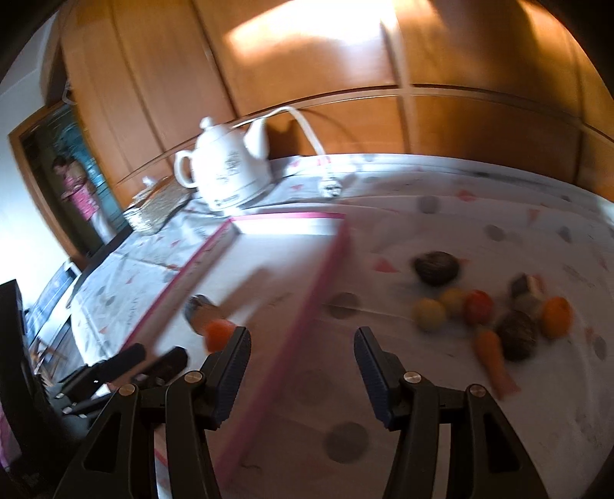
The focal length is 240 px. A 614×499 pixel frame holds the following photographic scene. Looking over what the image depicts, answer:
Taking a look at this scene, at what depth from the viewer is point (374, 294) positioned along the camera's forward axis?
21.1cm

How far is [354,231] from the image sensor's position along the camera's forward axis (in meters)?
0.28

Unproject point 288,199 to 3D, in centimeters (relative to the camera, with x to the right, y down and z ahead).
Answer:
(-2.4, -11.9, 40.3)

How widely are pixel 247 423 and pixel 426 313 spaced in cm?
15.4

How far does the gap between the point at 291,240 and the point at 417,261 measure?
16.0 centimetres

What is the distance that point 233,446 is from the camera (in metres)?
0.12

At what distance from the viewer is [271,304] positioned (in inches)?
9.19

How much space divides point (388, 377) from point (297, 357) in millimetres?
117

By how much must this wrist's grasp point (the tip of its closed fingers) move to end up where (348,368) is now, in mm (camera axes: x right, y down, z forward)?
(35, 40, 37)

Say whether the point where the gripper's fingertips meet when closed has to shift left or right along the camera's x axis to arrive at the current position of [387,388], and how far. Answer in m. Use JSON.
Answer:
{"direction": "right", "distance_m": 0.029}

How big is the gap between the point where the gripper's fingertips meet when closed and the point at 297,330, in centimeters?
5.2

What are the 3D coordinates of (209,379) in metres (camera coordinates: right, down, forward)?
(-0.033, 0.039, 0.073)

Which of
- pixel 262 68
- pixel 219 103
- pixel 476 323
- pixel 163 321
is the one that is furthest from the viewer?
pixel 219 103

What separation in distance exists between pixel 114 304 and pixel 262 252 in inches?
12.83

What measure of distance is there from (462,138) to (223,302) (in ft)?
1.52

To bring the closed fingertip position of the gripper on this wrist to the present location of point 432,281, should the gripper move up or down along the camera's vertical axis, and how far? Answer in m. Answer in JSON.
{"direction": "up", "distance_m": 0.024}

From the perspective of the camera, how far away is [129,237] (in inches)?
24.13

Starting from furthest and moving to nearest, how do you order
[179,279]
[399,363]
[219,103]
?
[219,103] > [179,279] > [399,363]

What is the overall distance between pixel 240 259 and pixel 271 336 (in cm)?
13.6

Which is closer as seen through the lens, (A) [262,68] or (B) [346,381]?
(B) [346,381]

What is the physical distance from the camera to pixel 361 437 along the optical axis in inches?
4.93

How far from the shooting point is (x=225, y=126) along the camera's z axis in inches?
14.76

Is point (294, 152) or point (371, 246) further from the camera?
point (294, 152)

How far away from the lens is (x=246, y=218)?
0.34m

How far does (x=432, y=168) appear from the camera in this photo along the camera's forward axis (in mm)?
345

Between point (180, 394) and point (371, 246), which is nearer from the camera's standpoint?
point (180, 394)

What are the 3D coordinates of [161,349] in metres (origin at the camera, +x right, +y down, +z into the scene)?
(-0.161, 0.093, 0.226)
